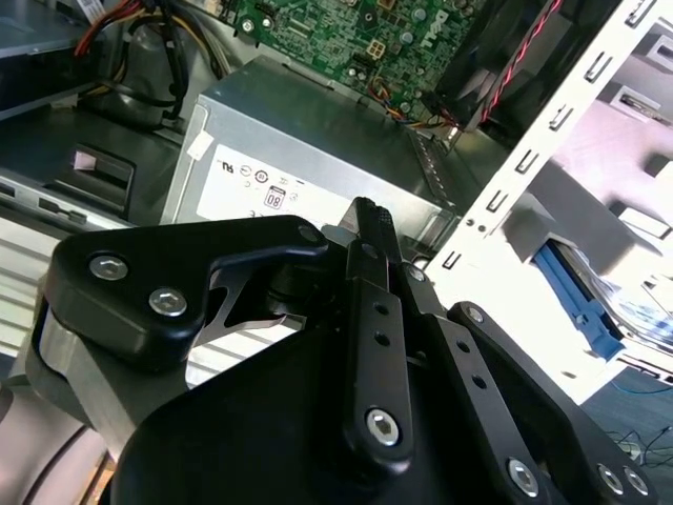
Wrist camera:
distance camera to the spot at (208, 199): 21.8 cm.
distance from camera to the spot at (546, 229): 35.4 cm.
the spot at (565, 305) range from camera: 30.9 cm.
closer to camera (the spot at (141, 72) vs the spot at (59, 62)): The spot at (59, 62).
